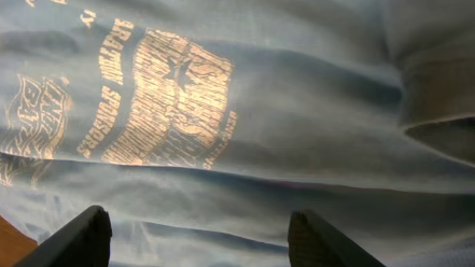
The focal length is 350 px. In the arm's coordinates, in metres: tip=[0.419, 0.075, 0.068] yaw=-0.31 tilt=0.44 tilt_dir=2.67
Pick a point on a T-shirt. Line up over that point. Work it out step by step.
T-shirt: pixel (212, 67)
Spot straight below the gripper: (270, 120)
Gap right in the picture ~ -0.030 m
Gap up in the picture ~ 0.021 m
Picture right, in the arm's axes = (cos(yaw), sin(yaw)) = (cos(-0.31), sin(-0.31)) = (0.952, -0.305)
Picture up, in the arm's axes = (-sin(yaw), cos(yaw)) = (0.305, 0.952)
Move = gap right * picture right + gap up * picture up = -0.030 * (0.952, -0.305) + 0.021 * (0.305, 0.952) = (-0.022, 0.029) m
Goal = tip + move = (0.419, 0.075) + (-0.022, 0.029) = (0.397, 0.104) m
Length of the move = sqrt((-0.022)**2 + 0.029**2) = 0.036 m
Lined up before the move (within 0.02 m)? 0.036 >= 0.02, so no
